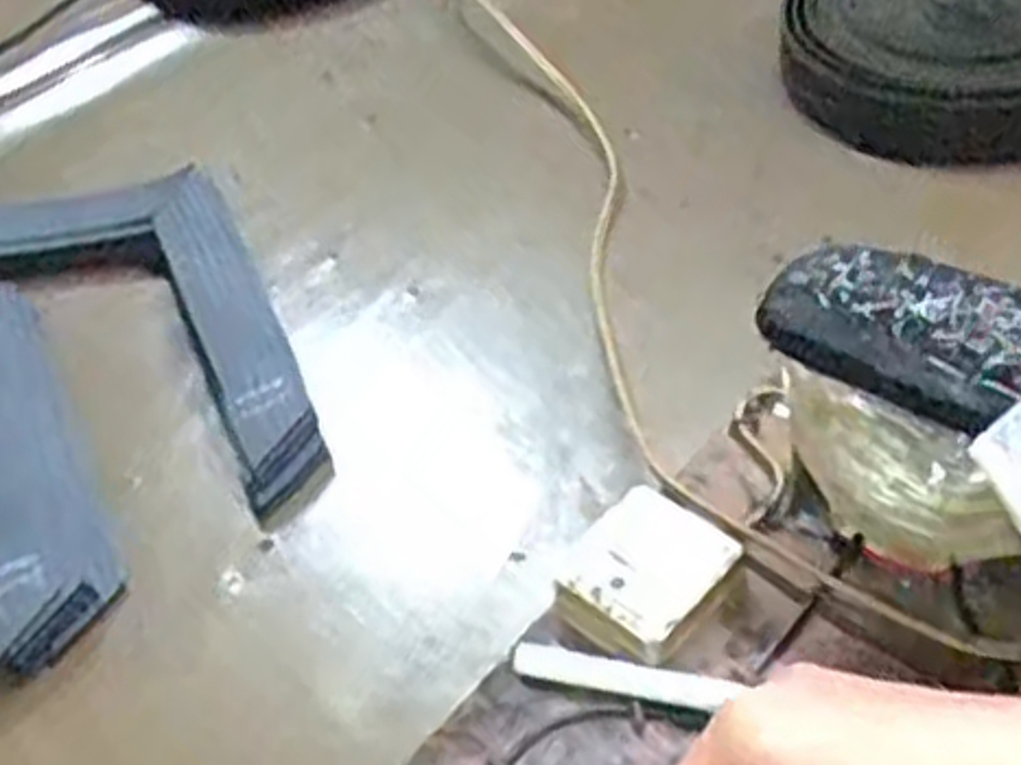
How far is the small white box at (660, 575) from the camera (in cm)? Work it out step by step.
Edge pixels: (688, 509), (597, 647)
Actual size ≈ 5.4 cm
Size in the image = √((688 - 597)² + (647 - 509)²) = 165 px
Focal length ≈ 1330 px
Distance = focal length · actual size / size in the image = 1330 · 5.4 / 165 = 43.5 cm
